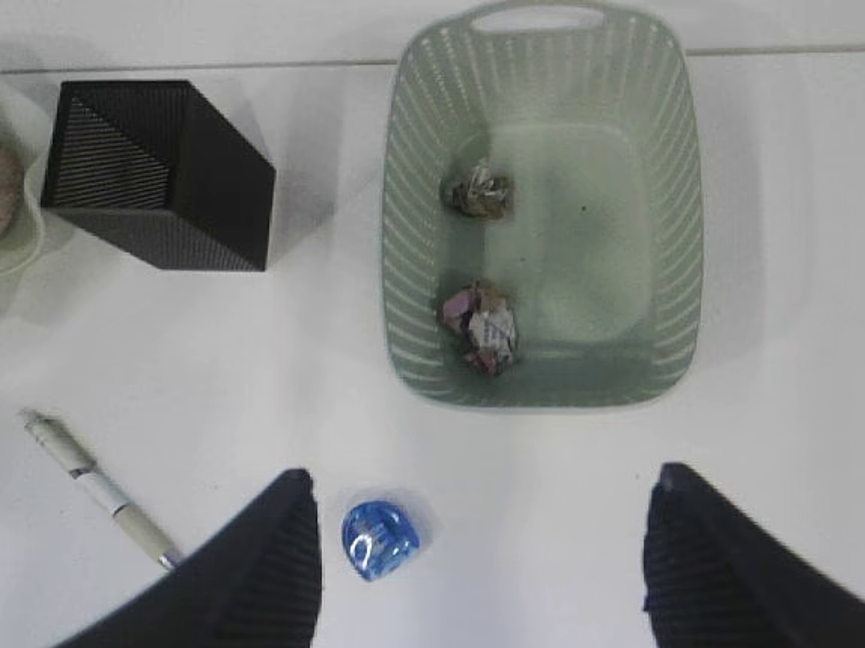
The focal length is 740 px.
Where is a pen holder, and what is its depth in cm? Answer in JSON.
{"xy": [152, 172], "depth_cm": 46.6}
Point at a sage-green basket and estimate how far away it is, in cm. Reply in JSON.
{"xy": [576, 109], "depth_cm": 45.2}
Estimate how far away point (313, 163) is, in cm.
48.0
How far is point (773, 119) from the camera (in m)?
0.45
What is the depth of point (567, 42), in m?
0.40
